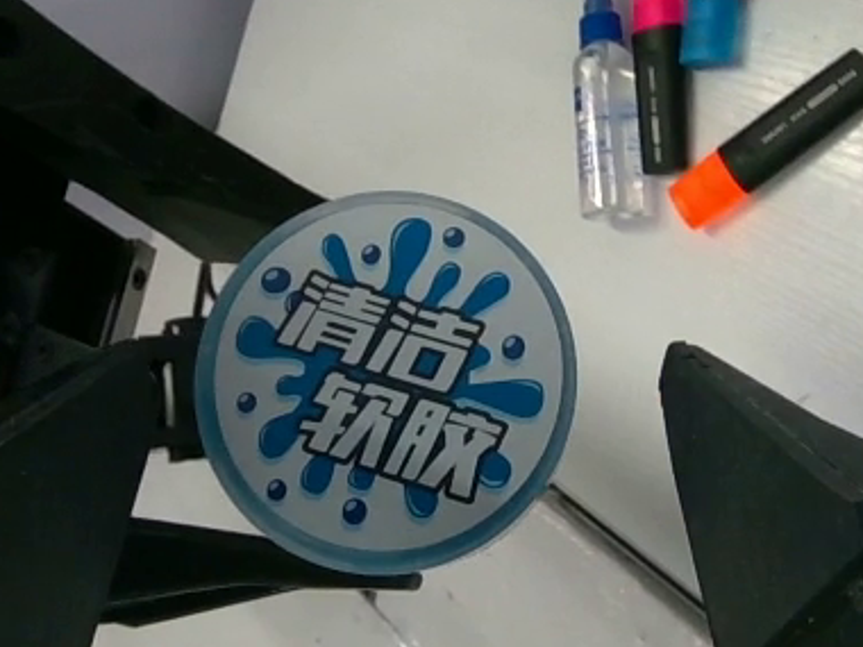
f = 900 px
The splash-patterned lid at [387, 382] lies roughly 0.5 cm from the fingertips.
